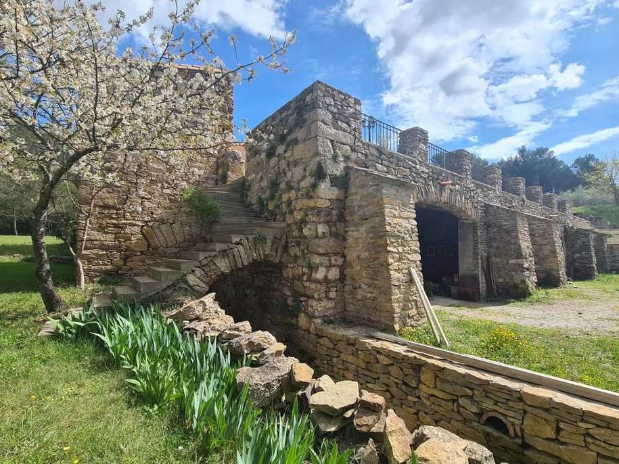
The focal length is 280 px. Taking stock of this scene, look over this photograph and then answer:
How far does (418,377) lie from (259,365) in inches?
93.8

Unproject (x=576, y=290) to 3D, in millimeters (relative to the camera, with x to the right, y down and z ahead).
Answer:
(9304, 2039, 9343)

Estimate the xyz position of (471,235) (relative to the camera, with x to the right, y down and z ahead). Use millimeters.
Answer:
(5552, 110, 9399)

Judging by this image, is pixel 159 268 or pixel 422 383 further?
pixel 159 268

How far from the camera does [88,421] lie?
2.38m

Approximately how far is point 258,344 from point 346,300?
2.39m

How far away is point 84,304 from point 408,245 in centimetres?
620

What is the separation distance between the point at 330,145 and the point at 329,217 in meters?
1.47

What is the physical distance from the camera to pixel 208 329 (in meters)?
4.30

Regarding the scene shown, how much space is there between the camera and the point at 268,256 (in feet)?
19.8

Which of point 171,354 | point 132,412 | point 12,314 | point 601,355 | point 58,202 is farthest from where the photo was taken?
point 58,202

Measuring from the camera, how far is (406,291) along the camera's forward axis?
513 centimetres

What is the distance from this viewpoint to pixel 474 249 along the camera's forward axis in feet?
30.6

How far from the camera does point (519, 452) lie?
3096 millimetres

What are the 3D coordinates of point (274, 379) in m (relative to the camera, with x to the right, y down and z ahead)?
(-0.38, 1.63, 3.03)

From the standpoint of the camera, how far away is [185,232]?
7780 millimetres

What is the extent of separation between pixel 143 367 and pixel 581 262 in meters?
17.2

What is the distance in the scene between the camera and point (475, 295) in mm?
9007

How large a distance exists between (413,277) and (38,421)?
5.12 metres

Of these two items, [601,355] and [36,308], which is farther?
[36,308]

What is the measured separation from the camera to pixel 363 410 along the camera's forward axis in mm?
2673

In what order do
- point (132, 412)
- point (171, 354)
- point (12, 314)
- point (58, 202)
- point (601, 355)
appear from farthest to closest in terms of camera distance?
point (58, 202), point (12, 314), point (601, 355), point (171, 354), point (132, 412)

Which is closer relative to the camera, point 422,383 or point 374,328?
point 422,383
